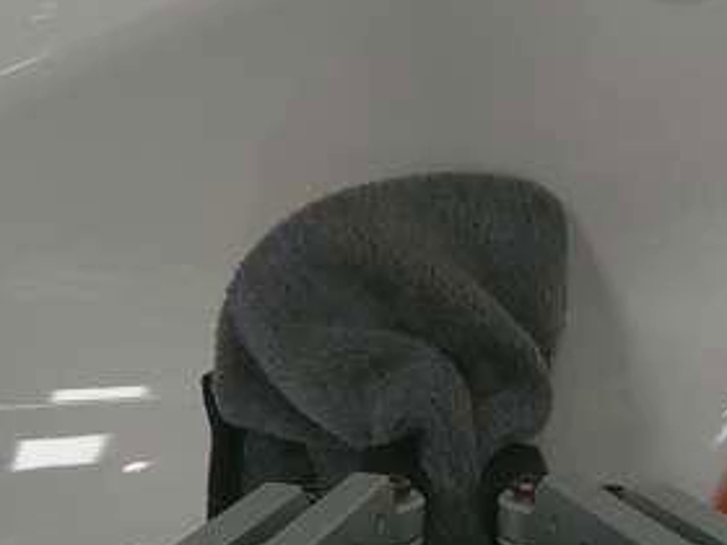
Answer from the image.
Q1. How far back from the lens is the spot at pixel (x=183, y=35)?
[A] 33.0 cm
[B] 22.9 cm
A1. [B] 22.9 cm

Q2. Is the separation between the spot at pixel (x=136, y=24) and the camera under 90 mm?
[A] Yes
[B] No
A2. [B] No

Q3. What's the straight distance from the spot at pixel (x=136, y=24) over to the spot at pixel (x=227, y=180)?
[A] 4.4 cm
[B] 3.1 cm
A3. [A] 4.4 cm

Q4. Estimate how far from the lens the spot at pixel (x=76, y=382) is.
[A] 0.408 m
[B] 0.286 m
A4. [B] 0.286 m

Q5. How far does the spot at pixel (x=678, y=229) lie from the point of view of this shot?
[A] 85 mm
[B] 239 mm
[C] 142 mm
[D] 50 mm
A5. [B] 239 mm

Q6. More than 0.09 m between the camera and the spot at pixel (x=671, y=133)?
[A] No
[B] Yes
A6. [B] Yes

